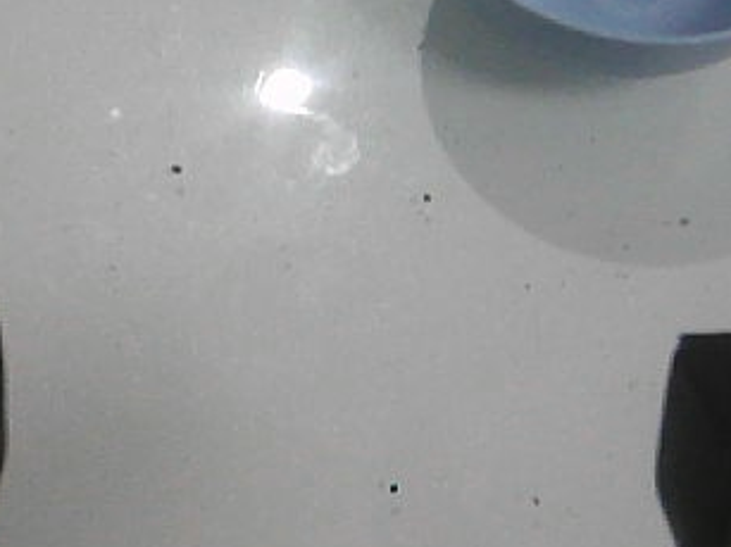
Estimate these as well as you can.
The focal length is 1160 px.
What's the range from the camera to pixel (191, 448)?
32.9 cm.
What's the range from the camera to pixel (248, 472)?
32.7 cm.
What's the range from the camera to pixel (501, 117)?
37.1 cm.
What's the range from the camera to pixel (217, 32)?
38.1 cm.
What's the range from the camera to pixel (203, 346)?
34.0 cm.
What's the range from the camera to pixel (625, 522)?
32.4 cm.
